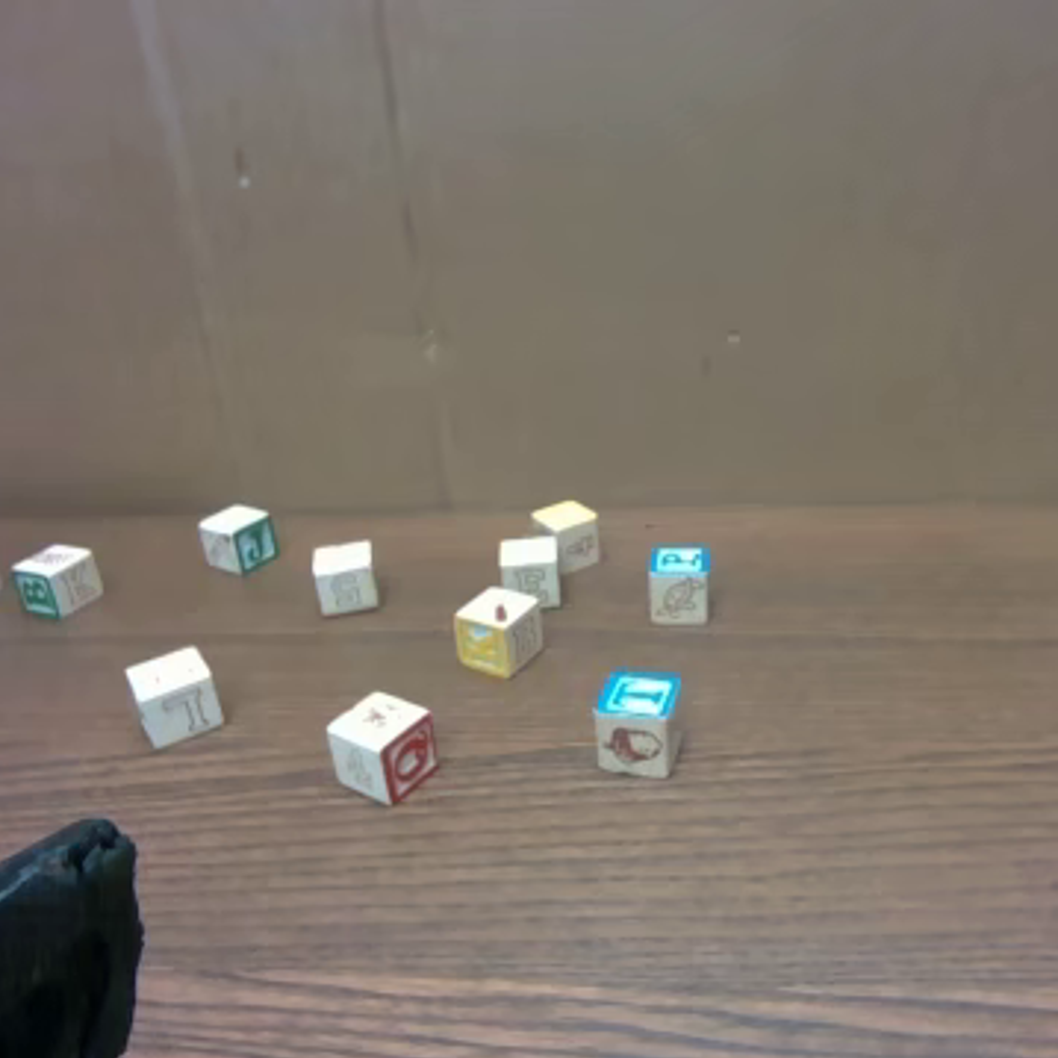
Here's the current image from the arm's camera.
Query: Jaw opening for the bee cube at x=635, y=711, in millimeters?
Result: 33 millimeters
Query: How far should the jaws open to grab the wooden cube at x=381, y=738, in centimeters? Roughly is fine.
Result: 5 centimeters
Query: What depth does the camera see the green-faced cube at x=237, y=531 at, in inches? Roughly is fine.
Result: 22 inches
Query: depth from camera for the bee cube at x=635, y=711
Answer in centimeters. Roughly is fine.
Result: 38 centimeters
